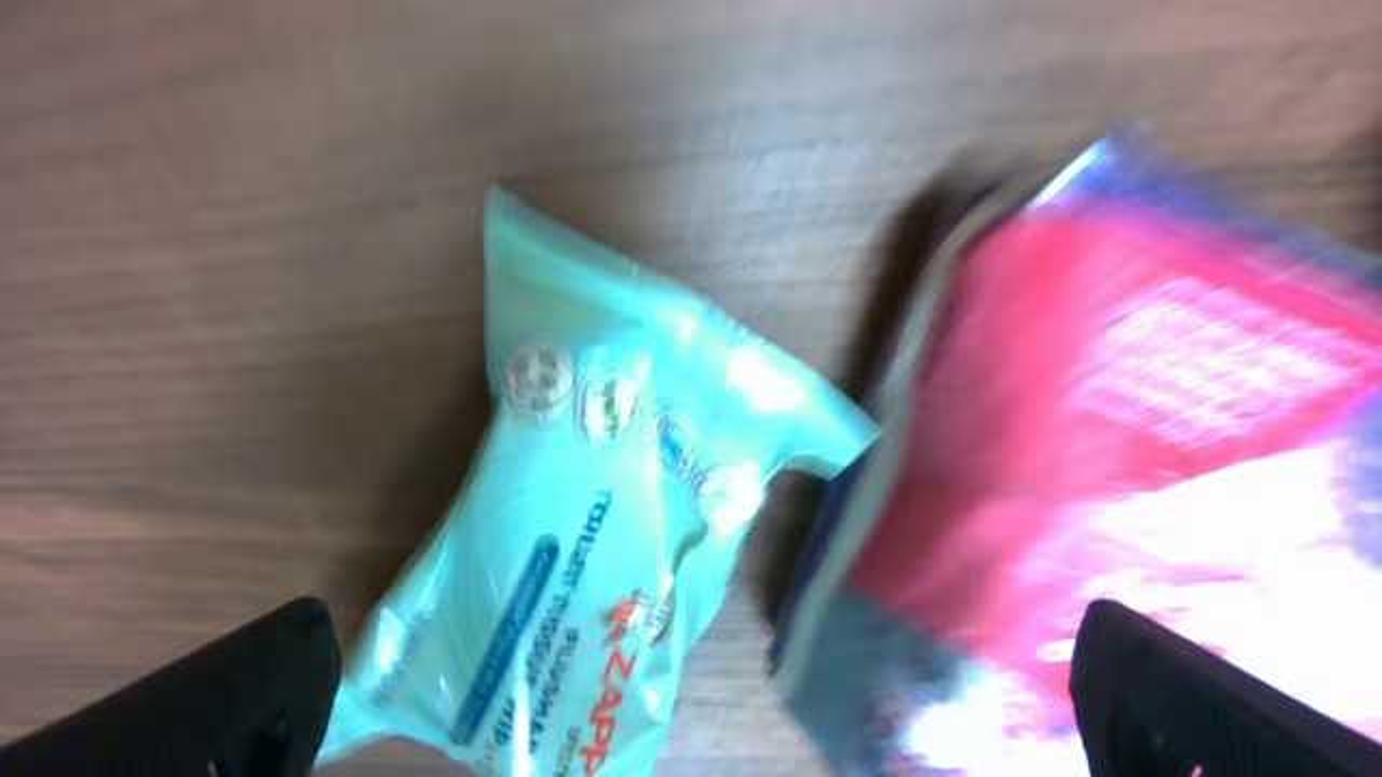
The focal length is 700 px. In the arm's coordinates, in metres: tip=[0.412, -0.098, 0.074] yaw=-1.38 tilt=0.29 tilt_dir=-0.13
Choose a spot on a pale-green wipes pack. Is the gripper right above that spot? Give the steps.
Pale-green wipes pack: at (534, 626)
Spot straight below the gripper: (667, 514)
Gap right in the image ≈ -0.027 m
Gap up in the image ≈ -0.022 m
Image right, in the arm's axes = (cos(yaw), sin(yaw)) = (cos(-1.38), sin(-1.38)) = (0.190, -0.982)
Image up, in the arm's axes = (-sin(yaw), cos(yaw)) = (0.982, 0.190)
Move = gap right · image right + gap up · image up = -0.027 · (0.190, -0.982) + (-0.022) · (0.982, 0.190) = (-0.027, 0.022) m
Goal = tip + move = (0.412, -0.098) + (-0.027, 0.022) = (0.385, -0.076) m
Length of the move = √((-0.027)² + 0.022²) = 0.035 m
Lined up (within 0.02 m)? 0.035 ≥ 0.02, so no
